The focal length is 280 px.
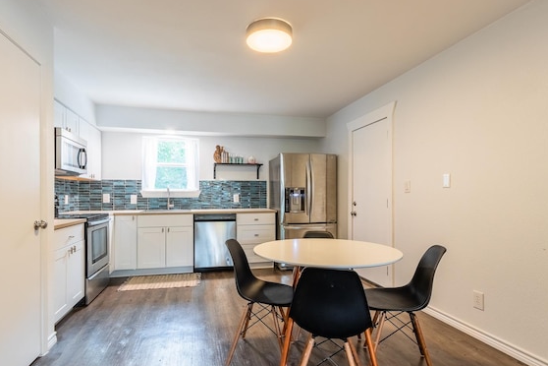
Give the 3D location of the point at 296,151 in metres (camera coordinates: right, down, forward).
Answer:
(0.38, -0.57, 5.07)

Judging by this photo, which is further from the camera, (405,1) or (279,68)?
(279,68)

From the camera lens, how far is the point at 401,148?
3037 millimetres

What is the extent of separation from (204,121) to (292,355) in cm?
335

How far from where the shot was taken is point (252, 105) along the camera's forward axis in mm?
4000

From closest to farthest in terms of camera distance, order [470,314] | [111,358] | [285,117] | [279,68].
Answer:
[111,358] < [470,314] < [279,68] < [285,117]

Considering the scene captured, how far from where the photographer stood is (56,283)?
2.20 meters

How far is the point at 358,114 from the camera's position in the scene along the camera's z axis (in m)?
3.80

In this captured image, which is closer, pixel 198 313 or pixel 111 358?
pixel 111 358

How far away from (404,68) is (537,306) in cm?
222

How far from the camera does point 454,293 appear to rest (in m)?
2.43

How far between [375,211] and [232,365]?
2354 mm

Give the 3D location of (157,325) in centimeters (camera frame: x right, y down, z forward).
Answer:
(-101, 123, 234)

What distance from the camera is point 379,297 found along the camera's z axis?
1.89 metres

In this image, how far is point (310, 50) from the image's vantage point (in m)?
2.47

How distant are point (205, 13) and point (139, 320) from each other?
255cm

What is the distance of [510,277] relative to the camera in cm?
203

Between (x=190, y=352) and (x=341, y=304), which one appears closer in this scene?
(x=341, y=304)

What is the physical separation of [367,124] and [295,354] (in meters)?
2.72

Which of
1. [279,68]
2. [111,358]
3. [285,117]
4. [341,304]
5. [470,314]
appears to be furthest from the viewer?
[285,117]

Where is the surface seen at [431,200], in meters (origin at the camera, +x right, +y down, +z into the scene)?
(1.45, 0.16, 2.65)

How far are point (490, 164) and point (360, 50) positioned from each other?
137 cm

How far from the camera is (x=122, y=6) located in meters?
1.84
